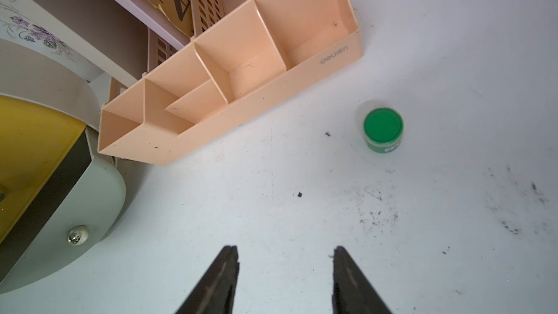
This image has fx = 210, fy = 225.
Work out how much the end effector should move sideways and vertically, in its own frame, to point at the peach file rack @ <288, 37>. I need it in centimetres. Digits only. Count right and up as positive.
[1.0, 7.3]
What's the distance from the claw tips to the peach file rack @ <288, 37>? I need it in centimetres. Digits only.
24.0
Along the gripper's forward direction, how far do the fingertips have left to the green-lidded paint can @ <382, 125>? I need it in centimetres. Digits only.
10.8
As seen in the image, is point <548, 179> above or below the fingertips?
above
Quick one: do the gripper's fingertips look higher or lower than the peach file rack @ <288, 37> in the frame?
lower
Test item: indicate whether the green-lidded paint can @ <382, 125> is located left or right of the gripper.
right
